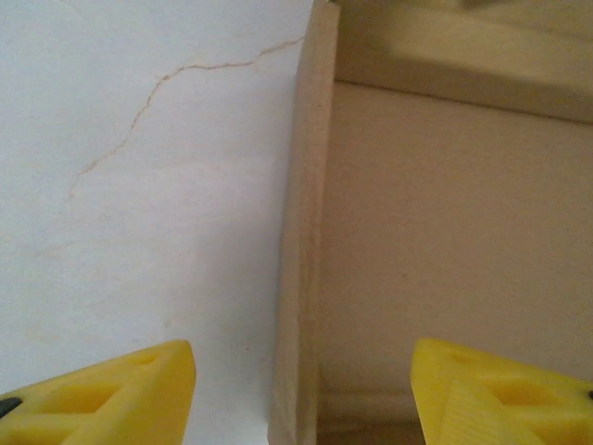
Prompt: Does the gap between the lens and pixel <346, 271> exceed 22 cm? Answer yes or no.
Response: no

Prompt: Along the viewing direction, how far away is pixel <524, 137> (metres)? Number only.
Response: 0.184

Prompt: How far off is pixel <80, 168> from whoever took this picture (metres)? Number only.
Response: 0.148

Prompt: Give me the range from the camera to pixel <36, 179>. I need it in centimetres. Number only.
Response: 14.5

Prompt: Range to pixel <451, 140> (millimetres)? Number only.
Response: 177

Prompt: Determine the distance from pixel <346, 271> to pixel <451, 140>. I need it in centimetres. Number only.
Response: 8.3

